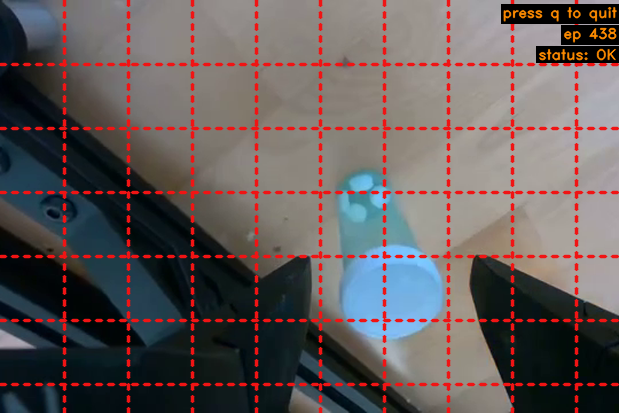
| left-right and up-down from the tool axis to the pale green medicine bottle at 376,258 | 4 mm to the left, 12 mm up |
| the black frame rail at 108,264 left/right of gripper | left |
